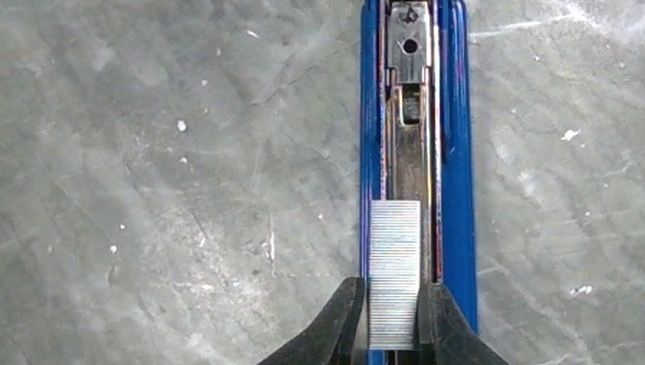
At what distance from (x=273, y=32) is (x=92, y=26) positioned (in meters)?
0.059

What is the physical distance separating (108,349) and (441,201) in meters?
0.116

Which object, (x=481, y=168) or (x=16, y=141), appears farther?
(x=16, y=141)

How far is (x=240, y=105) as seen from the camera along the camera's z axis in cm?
20.4

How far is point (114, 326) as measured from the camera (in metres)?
0.207

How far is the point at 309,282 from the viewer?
19.5 cm

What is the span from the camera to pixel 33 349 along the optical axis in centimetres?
21.2

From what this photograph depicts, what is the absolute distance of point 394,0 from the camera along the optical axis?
0.170 m

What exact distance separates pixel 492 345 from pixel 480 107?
0.073 m

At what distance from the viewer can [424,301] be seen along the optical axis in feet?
0.414

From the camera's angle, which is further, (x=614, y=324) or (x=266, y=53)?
(x=266, y=53)

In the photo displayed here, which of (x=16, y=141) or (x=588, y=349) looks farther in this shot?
(x=16, y=141)

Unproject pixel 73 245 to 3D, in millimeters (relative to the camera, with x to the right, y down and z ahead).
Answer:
(-78, 20, 212)

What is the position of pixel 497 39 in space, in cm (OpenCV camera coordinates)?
(5.4, -4.4, 18.8)

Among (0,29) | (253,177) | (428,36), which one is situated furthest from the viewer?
(0,29)

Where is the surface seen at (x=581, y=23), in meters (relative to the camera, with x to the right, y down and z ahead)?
(0.079, -0.049, 0.183)

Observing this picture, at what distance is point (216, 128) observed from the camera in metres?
0.205

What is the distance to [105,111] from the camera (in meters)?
0.213

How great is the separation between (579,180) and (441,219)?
4.4 cm

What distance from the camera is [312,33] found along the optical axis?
7.89 inches

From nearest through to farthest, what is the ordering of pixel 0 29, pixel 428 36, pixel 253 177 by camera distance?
pixel 428 36 < pixel 253 177 < pixel 0 29

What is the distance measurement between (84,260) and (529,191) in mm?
142

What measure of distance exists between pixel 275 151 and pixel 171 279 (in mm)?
52
